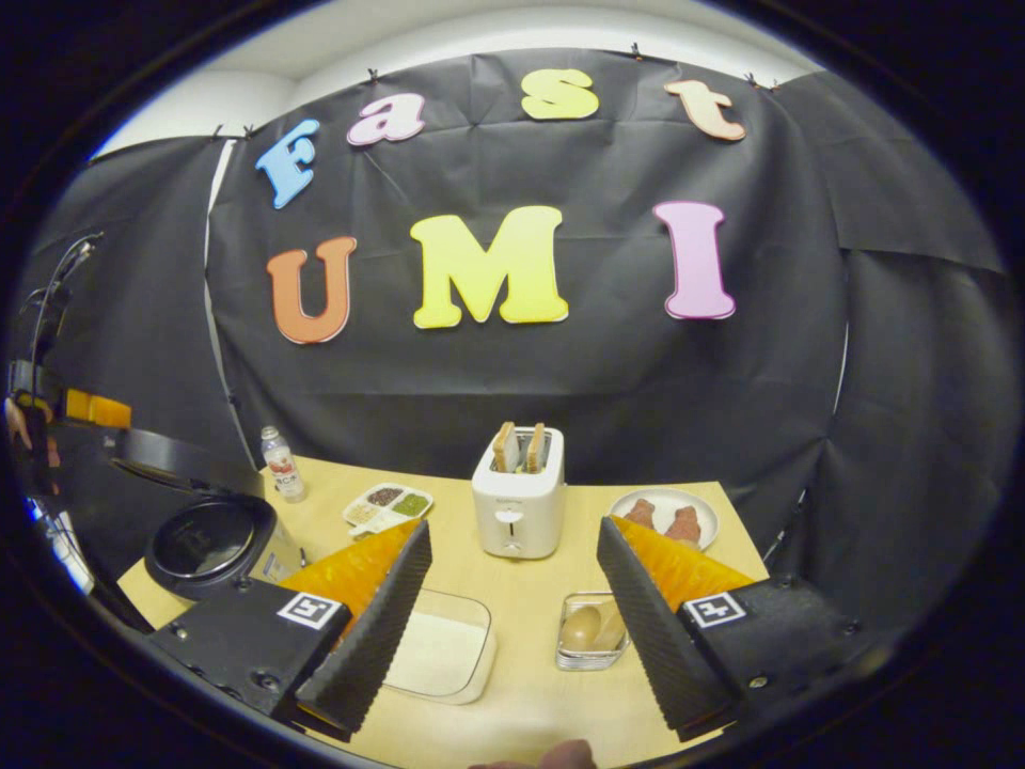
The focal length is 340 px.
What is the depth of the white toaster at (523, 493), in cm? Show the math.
Real size ≈ 12.8 cm
Edges: (473, 493), (563, 493)
Size in pixels = 563 − 473 = 90 px
Depth = focal length × real size / size in pixels = 340 × 12.8 / 90 = 48.4 cm
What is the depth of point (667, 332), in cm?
69.4
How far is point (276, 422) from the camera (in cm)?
92.2
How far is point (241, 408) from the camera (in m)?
0.927
